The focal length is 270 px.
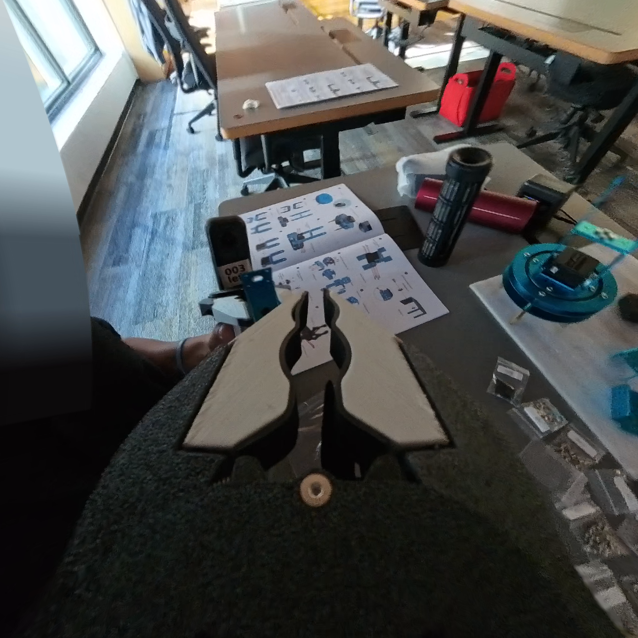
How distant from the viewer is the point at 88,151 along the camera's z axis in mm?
2200

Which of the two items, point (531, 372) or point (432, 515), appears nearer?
point (432, 515)

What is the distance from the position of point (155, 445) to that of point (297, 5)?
306.9 centimetres

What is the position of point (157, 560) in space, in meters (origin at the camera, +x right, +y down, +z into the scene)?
(-0.026, 0.039, 0.043)

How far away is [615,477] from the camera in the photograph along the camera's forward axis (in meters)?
0.294

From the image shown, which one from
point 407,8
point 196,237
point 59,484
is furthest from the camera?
point 407,8

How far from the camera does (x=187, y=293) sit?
1.518 m

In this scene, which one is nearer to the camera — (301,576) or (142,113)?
(301,576)

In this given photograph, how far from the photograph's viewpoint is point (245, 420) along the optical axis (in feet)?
0.226

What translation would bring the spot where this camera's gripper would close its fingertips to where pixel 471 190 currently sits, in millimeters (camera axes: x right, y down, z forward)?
(209, -160, 214)

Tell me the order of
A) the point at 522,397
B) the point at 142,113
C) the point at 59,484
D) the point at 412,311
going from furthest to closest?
the point at 142,113
the point at 412,311
the point at 522,397
the point at 59,484

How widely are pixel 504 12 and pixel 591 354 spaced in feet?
6.306

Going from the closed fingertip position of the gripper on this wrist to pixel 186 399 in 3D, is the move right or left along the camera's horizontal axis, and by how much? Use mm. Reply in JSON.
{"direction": "left", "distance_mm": 36}

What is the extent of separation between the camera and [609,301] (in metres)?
0.334

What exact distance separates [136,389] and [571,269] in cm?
55.9

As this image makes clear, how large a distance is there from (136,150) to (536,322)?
11.005ft

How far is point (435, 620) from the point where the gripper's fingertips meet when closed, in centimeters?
12.9

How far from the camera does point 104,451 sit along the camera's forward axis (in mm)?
272

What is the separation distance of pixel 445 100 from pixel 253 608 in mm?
3212

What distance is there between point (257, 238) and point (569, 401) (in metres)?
0.571

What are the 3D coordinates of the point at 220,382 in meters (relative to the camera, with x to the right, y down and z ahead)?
(-0.029, 0.019, 0.079)

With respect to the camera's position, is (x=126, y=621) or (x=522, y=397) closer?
(x=126, y=621)

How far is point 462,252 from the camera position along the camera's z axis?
0.502m

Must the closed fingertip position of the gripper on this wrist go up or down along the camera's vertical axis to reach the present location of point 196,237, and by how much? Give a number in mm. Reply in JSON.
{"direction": "up", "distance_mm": 529}

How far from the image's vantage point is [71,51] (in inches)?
108.02

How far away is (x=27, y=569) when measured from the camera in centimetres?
18.9

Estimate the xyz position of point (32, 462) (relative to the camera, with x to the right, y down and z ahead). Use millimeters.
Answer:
(-227, 114, 212)
